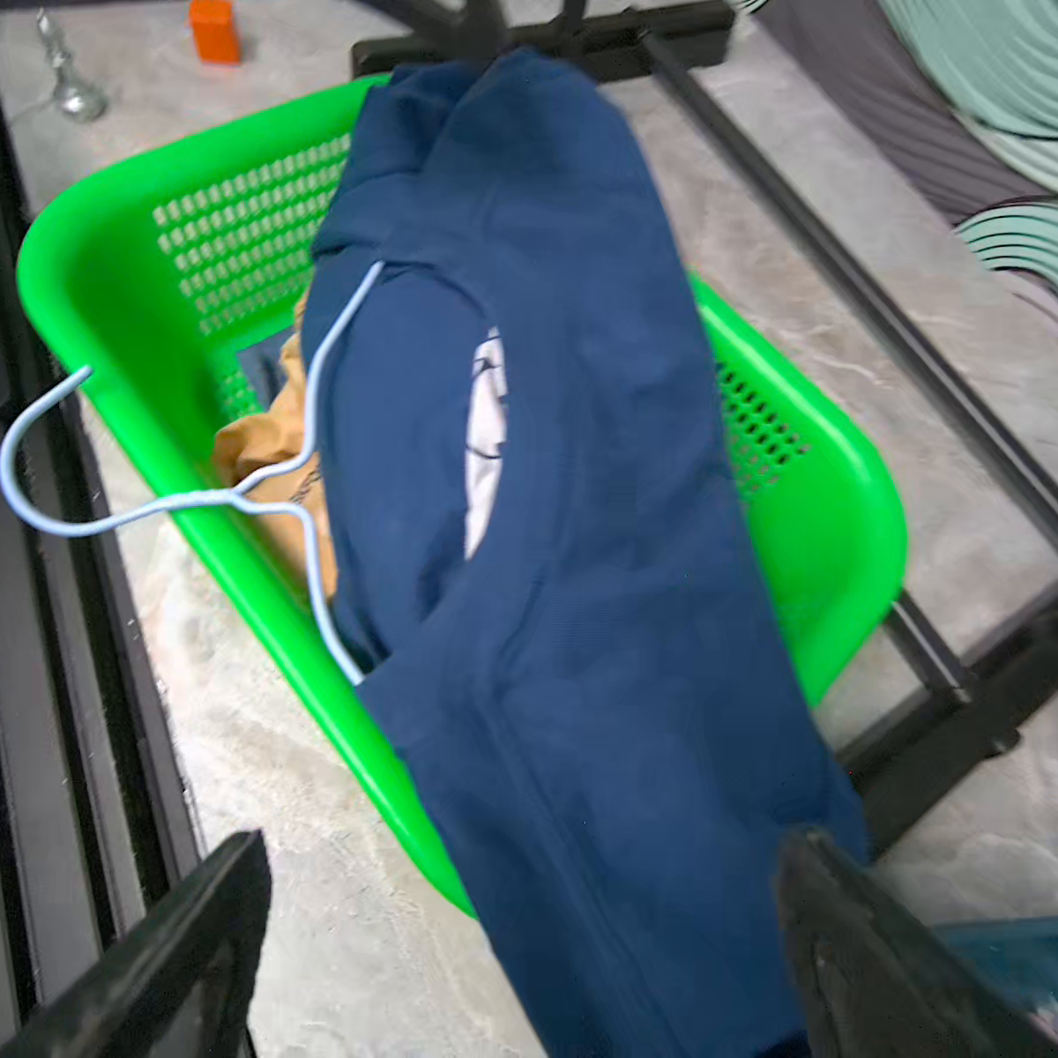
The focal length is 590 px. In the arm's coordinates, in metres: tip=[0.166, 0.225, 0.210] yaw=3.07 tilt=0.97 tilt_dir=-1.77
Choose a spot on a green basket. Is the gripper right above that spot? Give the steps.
Green basket: pixel (109, 248)
Going straight down, the gripper lands at: (450, 865)
Gap right in the picture ≈ -0.175 m
Gap up in the picture ≈ 0.238 m
Picture right, in the arm's axes = (cos(yaw), sin(yaw)) = (cos(3.07), sin(3.07)) = (-0.997, 0.072)
Picture up, in the arm's axes = (-sin(yaw), cos(yaw)) = (-0.072, -0.997)
Move = gap right × picture right + gap up × picture up = -0.175 × (-0.997, 0.072) + 0.238 × (-0.072, -0.997) = (0.157, -0.250) m
Goal = tip + move = (0.166, 0.225) + (0.157, -0.250) = (0.323, -0.025) m
Length of the move = √(0.157² + (-0.250)²) = 0.295 m
Lined up (within 0.02 m)? 0.295 ≥ 0.02, so no
